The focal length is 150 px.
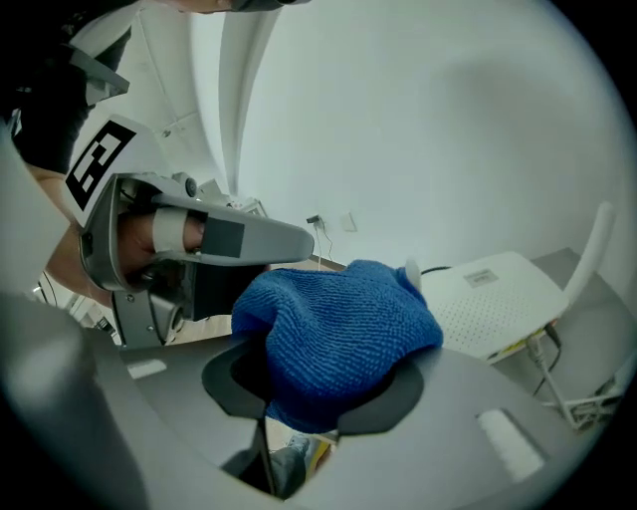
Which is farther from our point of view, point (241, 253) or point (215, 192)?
point (215, 192)

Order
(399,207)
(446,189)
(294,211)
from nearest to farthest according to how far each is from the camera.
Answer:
(446,189), (399,207), (294,211)

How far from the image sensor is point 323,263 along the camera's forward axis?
1.083m

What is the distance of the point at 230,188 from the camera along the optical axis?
3.174 metres

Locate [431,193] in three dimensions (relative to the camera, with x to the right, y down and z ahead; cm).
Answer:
(29.2, -15.4, 32.2)

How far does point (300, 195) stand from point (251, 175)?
1068mm

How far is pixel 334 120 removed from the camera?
16.06 inches

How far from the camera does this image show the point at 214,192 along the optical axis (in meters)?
4.127

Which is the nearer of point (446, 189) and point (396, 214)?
point (446, 189)

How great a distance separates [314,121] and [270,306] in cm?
67.3

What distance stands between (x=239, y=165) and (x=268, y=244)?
2.351 m

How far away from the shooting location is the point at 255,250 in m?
0.091

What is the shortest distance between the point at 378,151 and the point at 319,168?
0.306m

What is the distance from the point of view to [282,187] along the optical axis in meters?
1.044

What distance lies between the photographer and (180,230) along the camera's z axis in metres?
0.070

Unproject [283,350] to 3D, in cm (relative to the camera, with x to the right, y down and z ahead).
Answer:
(-1.7, 4.6, 6.3)

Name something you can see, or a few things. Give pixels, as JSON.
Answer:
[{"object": "router", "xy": [493, 300]}]

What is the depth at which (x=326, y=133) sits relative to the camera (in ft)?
1.547
